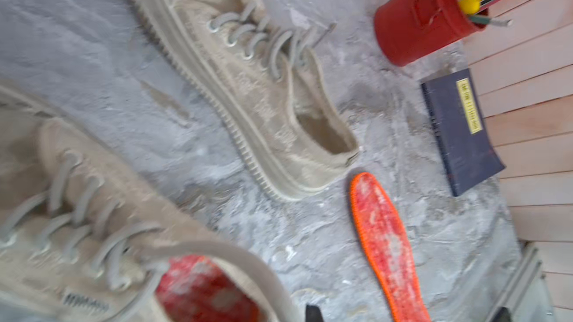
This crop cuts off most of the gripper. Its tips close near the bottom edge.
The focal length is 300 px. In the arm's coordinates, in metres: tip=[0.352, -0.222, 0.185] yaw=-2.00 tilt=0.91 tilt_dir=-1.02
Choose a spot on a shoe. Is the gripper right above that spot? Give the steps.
Shoe: pixel (252, 66)
Where the gripper would land: (174, 268)
Error right in the image ~ 0.028 m
Error up in the image ~ 0.141 m
Image right, in the arm's axes = (cos(yaw), sin(yaw)) = (cos(-2.00), sin(-2.00)) = (-0.416, -0.909)
Image up, in the arm's axes = (-sin(yaw), cos(yaw)) = (0.909, -0.416)
Move = error right * image right + error up * image up = 0.028 * (-0.416, -0.909) + 0.141 * (0.909, -0.416) = (0.117, -0.084) m
Goal = tip + move = (0.352, -0.222) + (0.117, -0.084) = (0.469, -0.306) m
Distance to move = sqrt(0.117**2 + (-0.084)**2) = 0.144 m
Lined up (within 0.02 m)? 0.144 >= 0.02, so no
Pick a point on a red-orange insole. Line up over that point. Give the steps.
Red-orange insole: pixel (378, 222)
Where the gripper would land: (174, 268)
Error right in the image ~ 0.227 m
Error up in the image ~ 0.036 m
Image right, in the arm's axes = (cos(yaw), sin(yaw)) = (cos(-2.00), sin(-2.00)) = (-0.416, -0.909)
Image up, in the arm's axes = (-sin(yaw), cos(yaw)) = (0.909, -0.416)
Move = error right * image right + error up * image up = 0.227 * (-0.416, -0.909) + 0.036 * (0.909, -0.416) = (-0.062, -0.221) m
Goal = tip + move = (0.352, -0.222) + (-0.062, -0.221) = (0.290, -0.443) m
Distance to move = sqrt((-0.062)**2 + (-0.221)**2) = 0.230 m
Lined up already (within 0.02 m)? 0.230 >= 0.02, so no
